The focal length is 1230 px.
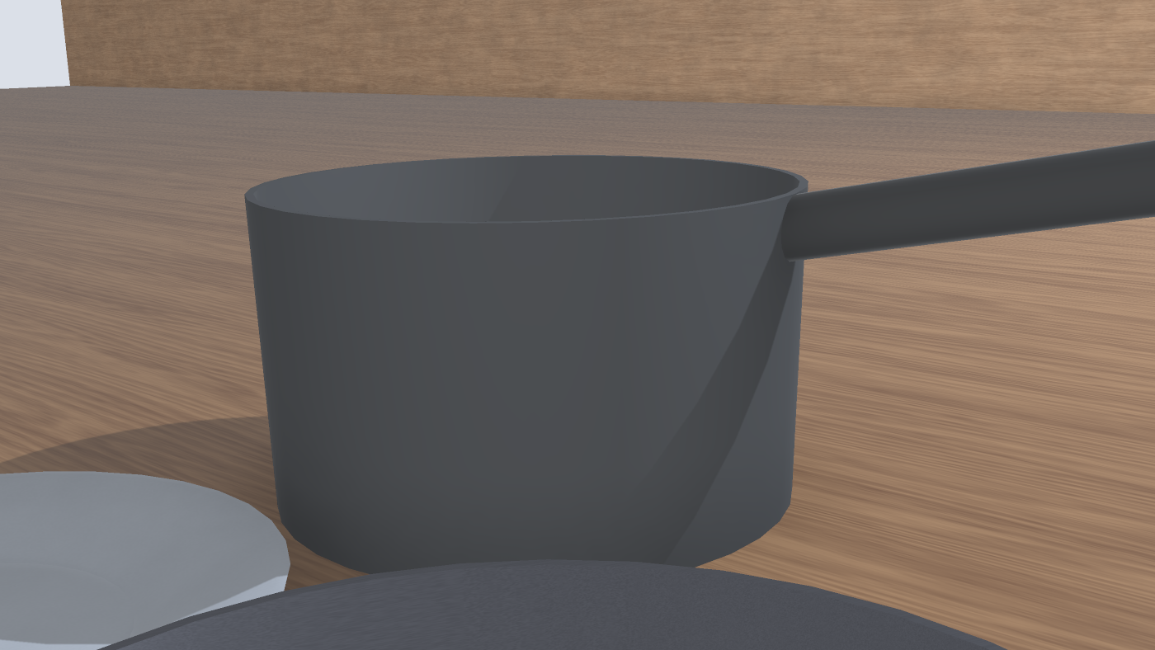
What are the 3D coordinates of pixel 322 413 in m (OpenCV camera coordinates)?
(-0.081, 0.028, 0.390)

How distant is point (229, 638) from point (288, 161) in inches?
60.05

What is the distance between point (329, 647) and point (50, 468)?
0.27 metres

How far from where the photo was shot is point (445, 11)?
3500 mm

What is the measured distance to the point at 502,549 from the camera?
37.6 centimetres

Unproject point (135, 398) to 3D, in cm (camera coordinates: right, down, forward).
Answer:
(-21.3, 3.5, 59.3)

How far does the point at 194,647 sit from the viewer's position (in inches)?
10.37

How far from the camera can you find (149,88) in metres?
4.46

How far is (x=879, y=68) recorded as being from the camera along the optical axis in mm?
2686

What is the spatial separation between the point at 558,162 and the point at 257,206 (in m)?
0.17

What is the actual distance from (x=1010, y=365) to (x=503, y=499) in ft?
1.15

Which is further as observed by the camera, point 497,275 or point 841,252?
point 841,252

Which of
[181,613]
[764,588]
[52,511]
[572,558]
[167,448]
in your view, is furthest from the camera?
[167,448]

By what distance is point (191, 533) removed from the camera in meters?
0.39

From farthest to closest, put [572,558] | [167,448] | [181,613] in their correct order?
[167,448]
[572,558]
[181,613]

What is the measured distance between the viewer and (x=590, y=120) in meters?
2.45

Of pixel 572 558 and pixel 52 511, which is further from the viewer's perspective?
pixel 52 511

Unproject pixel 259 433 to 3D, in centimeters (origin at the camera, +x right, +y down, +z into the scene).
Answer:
(-13.9, 4.7, 53.6)

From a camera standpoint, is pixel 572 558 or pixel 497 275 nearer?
pixel 497 275

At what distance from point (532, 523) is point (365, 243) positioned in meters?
0.10

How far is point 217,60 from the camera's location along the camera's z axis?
4245 mm

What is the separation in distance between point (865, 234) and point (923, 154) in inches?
53.24

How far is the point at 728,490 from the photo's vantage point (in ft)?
1.30
